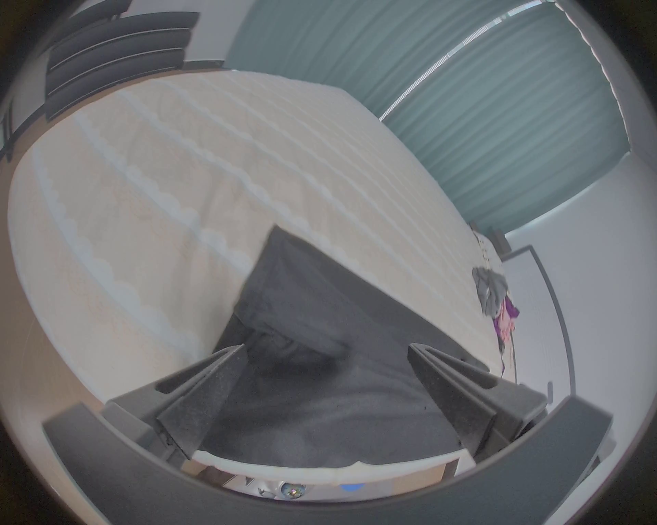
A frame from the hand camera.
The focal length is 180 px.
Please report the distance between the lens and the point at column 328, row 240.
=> About 8.4 in.
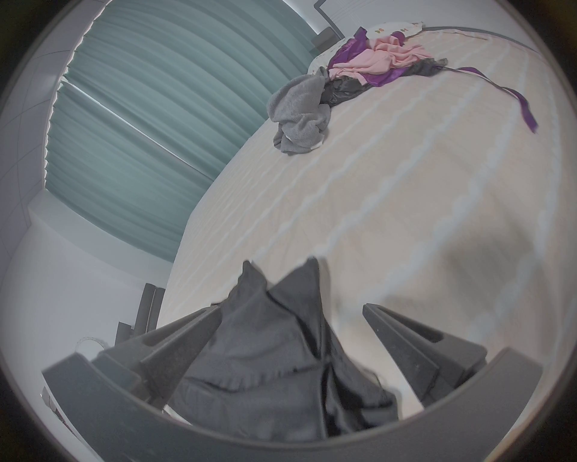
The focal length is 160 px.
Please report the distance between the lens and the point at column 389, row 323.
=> About 2.4 in.
